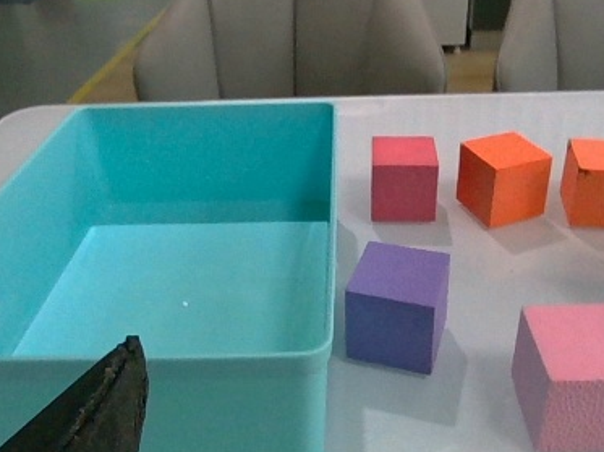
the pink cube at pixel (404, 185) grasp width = 6 centimeters.
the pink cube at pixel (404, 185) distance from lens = 58 centimeters.
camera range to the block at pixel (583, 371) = 35 centimeters.
